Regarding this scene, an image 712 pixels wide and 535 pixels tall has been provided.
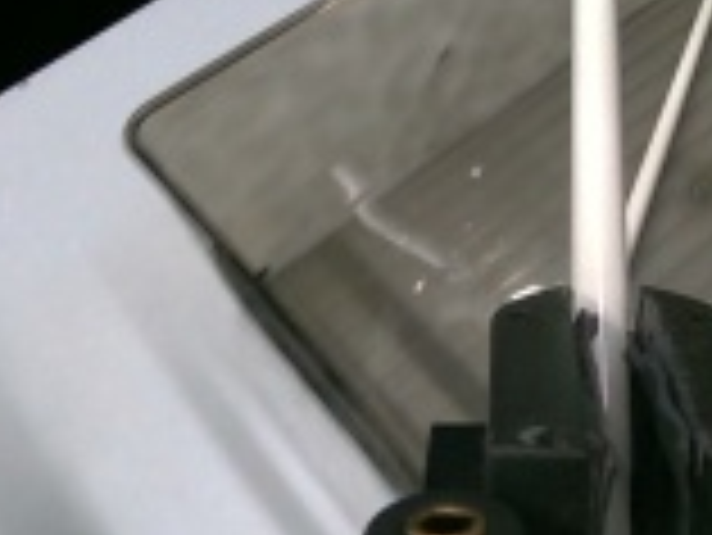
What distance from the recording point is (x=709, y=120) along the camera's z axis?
0.996ft

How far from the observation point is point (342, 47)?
0.283 meters

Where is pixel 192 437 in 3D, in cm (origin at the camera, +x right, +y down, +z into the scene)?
(-4.6, 4.9, 29.4)

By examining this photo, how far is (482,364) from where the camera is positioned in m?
0.277

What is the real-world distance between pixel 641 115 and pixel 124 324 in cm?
17.9

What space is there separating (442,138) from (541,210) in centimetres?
4.4

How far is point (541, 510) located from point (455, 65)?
254 millimetres

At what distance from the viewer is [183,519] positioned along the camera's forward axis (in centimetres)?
27.9

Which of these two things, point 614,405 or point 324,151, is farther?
point 324,151

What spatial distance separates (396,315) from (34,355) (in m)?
0.119

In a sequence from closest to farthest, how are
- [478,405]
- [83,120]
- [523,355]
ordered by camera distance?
1. [523,355]
2. [478,405]
3. [83,120]

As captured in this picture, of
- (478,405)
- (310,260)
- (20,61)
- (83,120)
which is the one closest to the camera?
(478,405)

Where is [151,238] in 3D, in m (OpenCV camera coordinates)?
(-0.067, -0.010, 0.345)

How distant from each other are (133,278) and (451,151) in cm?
11.2

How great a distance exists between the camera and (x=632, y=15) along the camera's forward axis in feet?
1.111

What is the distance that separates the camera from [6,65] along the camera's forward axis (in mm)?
466

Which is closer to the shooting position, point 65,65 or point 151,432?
point 151,432

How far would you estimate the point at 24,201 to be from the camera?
37.2 centimetres

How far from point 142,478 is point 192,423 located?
0.020 m

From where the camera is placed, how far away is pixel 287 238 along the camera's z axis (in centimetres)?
31.4

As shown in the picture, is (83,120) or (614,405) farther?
(83,120)

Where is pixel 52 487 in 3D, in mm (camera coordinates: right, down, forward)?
(-86, 64, 298)

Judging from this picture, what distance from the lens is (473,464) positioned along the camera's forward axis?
0.266 ft
